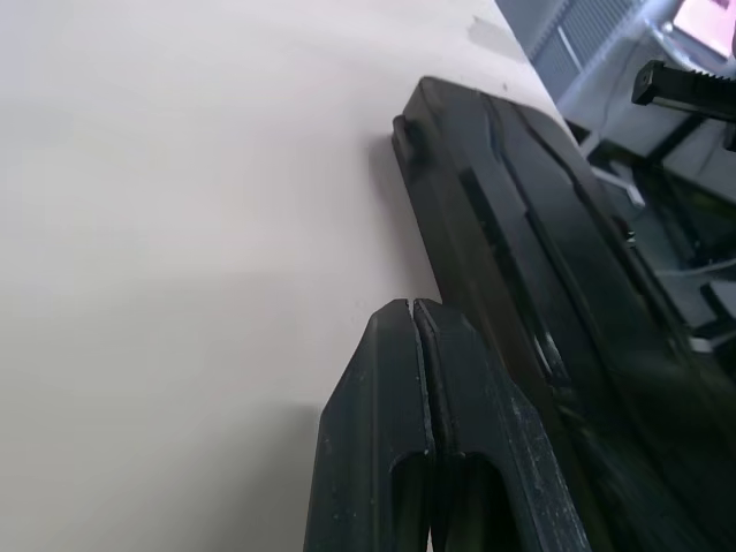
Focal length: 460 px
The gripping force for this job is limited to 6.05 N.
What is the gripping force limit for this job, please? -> 6.05 N
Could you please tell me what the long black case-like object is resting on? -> A white tabletop
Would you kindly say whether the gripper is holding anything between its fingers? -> No, the gripper's fingers are closed together with nothing visible between them.
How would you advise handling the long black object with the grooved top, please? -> Grip it firmly across its narrow width
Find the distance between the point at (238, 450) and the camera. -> 9.3 centimeters.
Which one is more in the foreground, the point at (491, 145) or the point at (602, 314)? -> The point at (602, 314).
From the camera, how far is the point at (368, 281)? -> 14.1 centimeters.
